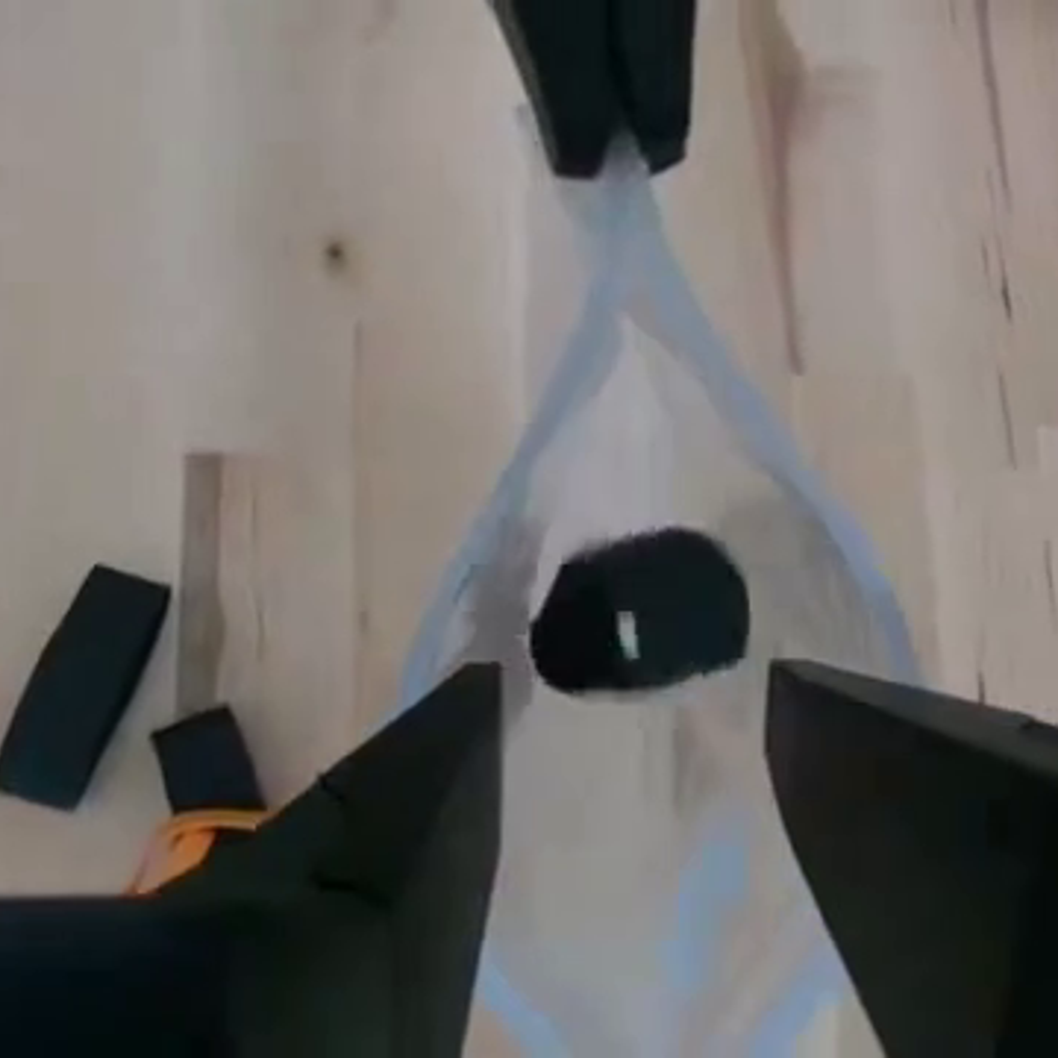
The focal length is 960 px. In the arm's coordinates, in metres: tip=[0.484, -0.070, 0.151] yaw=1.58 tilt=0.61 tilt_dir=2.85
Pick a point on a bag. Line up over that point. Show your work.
Bag: at (659, 950)
Spot straight below the gripper: (470, 728)
Offset right in the picture: about 0.052 m
Offset up in the picture: about -0.058 m
Picture right, in the arm's axes = (cos(yaw), sin(yaw)) = (cos(1.58), sin(1.58)) = (-0.009, 1.000)
Picture up, in the arm's axes = (-sin(yaw), cos(yaw)) = (-1.000, -0.009)
Move = offset right * picture right + offset up * picture up = 0.052 * (-0.009, 1.000) + (-0.058) * (-1.000, -0.009) = (0.058, 0.053) m
Goal = tip + move = (0.484, -0.070) + (0.058, 0.053) = (0.542, -0.017) m
Length of the move = sqrt(0.058^2 + 0.053^2) = 0.079 m
Lined up before the move (within 0.02 m)? 0.079 >= 0.02, so no
